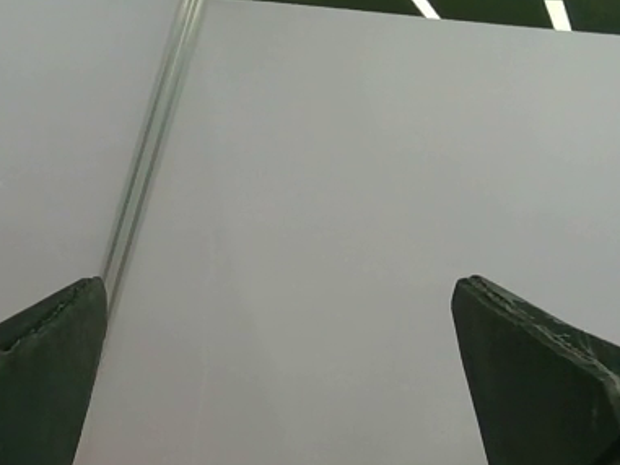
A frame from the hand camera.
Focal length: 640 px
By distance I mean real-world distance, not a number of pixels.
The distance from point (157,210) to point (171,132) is 12.4 centimetres.
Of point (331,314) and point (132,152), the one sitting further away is point (132,152).
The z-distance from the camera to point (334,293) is 80.3 centimetres.
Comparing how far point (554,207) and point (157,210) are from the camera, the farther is point (157,210).
